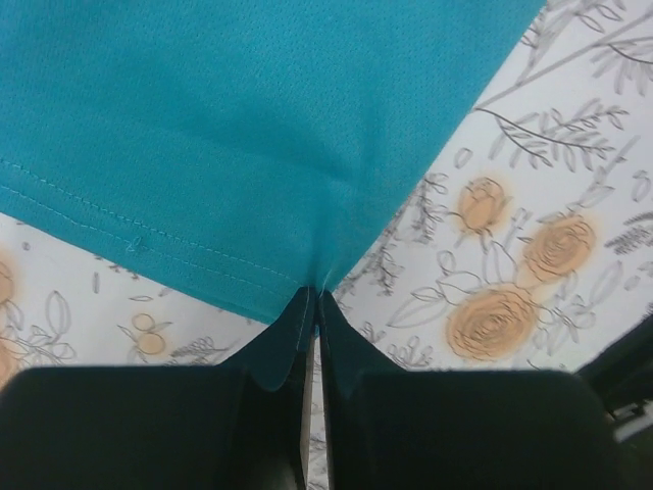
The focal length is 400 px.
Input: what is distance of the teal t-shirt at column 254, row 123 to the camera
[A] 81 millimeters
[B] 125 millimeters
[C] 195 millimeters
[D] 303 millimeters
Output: B
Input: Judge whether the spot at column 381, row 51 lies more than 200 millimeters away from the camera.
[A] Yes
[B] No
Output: B
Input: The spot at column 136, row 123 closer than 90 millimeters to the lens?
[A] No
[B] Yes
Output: A
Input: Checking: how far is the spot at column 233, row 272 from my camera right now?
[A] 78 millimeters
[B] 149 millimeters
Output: B
